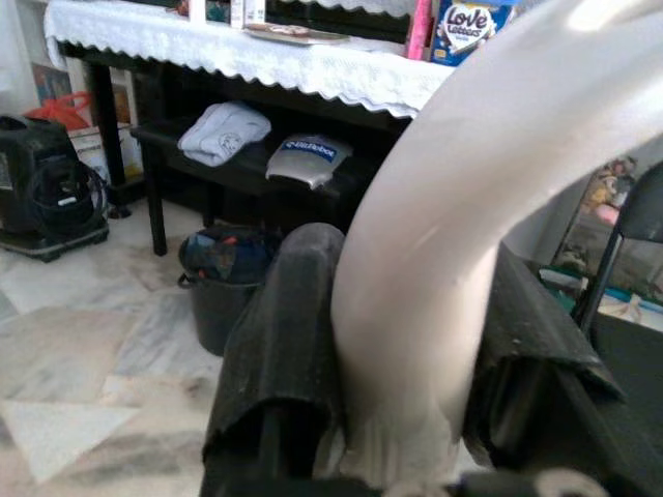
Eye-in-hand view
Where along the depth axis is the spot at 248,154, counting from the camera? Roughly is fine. 43 inches
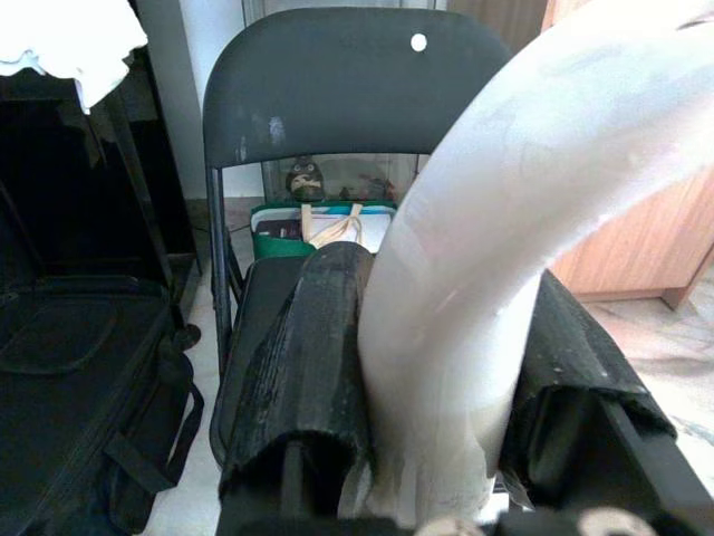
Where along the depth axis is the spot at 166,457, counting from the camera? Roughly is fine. 32 inches
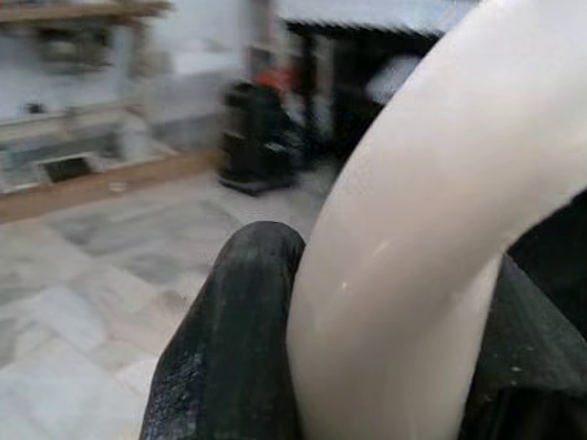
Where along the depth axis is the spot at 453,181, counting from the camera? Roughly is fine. 3 inches
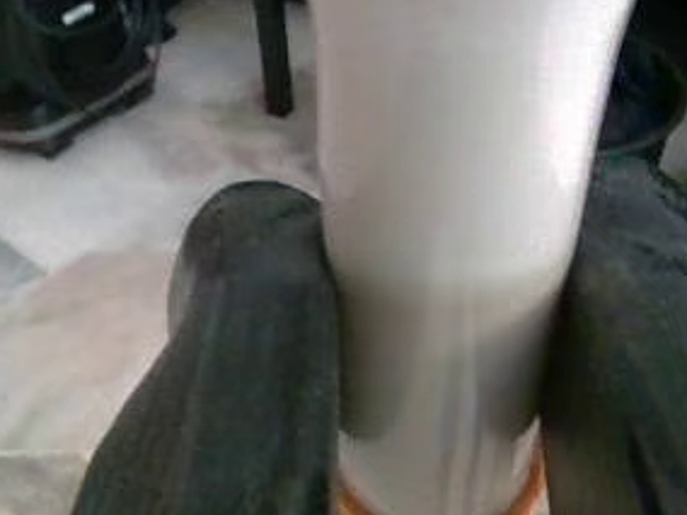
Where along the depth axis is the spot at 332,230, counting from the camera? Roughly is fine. 3 inches
